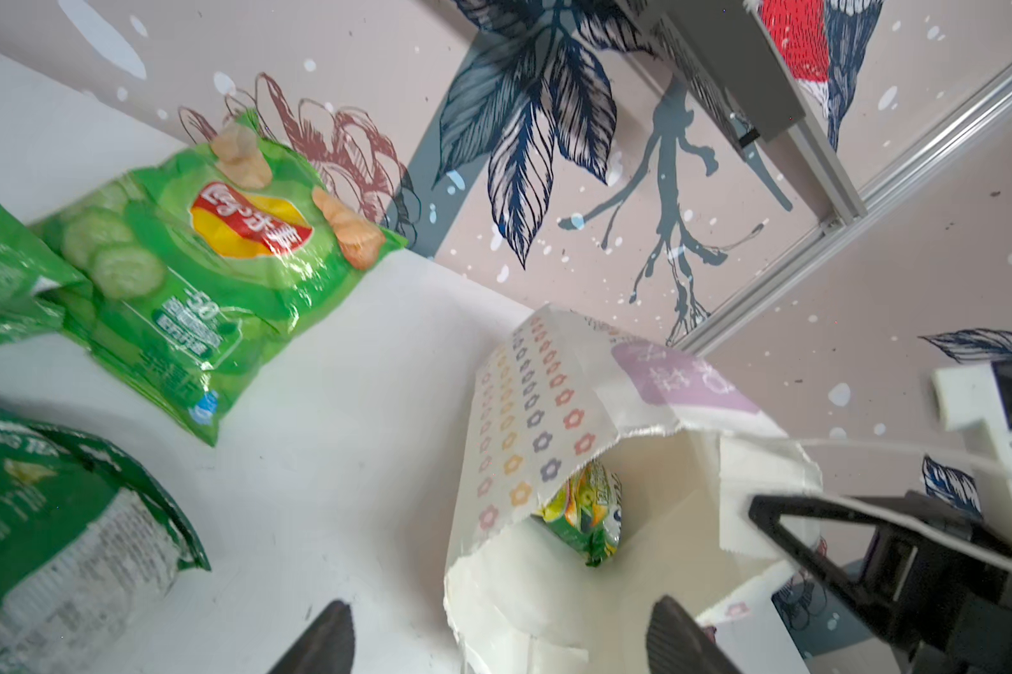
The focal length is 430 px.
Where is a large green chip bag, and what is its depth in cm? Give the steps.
Location: (214, 264)
Edges: (101, 362), (291, 150)
Span in the image = √((291 - 101)² + (362 - 150)²) = 285 px
Actual span ≈ 20.4 cm
Distance = focal length × actual span / span in the image = 430 × 20.4 / 285 = 30.8 cm
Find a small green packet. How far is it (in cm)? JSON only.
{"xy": [584, 508], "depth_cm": 38.6}
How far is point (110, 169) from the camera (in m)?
0.358
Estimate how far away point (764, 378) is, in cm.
77.9
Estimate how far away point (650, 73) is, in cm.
51.8
